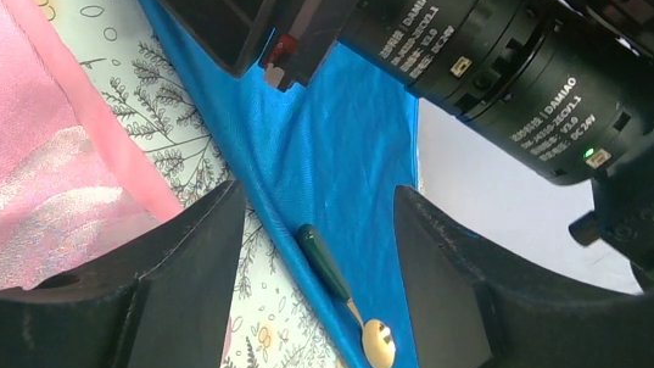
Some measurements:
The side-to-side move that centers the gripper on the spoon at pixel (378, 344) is 4.6 cm to the right.
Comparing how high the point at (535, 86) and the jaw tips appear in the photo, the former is higher.
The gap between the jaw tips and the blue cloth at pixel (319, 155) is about 20.2 cm.
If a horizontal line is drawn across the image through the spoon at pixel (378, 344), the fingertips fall above it.
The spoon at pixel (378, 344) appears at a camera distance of 38.1 cm.
